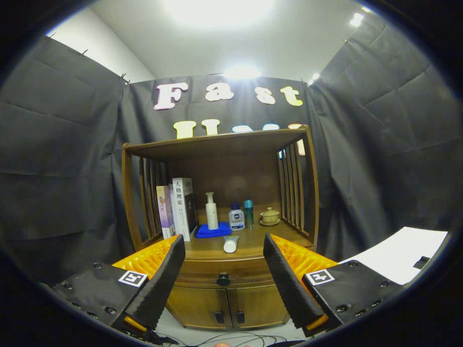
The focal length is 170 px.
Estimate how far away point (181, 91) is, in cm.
149.3
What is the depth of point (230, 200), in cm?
75.6
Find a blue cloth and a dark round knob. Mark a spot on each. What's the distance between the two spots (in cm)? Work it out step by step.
Blue cloth: pixel (223, 230), depth ≈ 59.5 cm
Dark round knob: pixel (223, 281), depth ≈ 36.4 cm
Gap in the image plane ≈ 9.1 cm
Depth gap = 59.5 - 36.4 = 23.1 cm
Straight-line distance = sqrt(gap in the image plane^2 + depth gap^2) = sqrt(9.1^2 + 23.1^2) = 24.8 cm
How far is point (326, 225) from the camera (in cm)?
104.0
